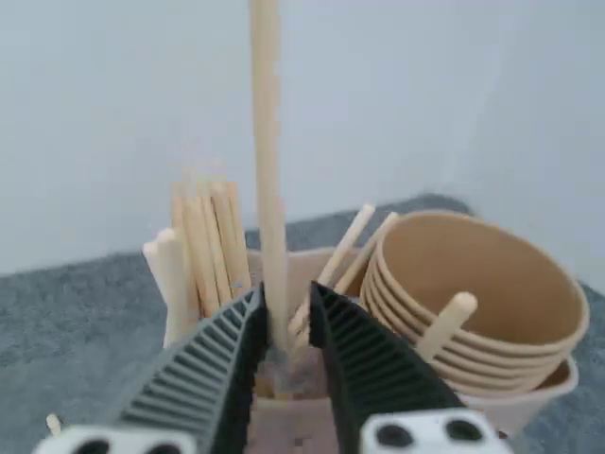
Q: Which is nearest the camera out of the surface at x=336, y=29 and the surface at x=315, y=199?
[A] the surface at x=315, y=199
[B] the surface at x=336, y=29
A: [B] the surface at x=336, y=29
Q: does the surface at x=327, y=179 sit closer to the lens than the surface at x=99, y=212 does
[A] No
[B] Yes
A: [A] No
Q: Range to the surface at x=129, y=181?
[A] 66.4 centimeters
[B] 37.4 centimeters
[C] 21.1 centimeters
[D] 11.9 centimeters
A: [B] 37.4 centimeters
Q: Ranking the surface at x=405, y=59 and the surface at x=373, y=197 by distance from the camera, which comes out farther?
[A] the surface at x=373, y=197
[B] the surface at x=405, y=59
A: [A] the surface at x=373, y=197
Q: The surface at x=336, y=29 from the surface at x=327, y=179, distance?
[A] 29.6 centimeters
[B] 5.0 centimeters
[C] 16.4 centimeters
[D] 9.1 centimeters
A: [C] 16.4 centimeters
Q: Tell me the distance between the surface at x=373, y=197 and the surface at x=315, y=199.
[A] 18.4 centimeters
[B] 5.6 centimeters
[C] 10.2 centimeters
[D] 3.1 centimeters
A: [C] 10.2 centimeters
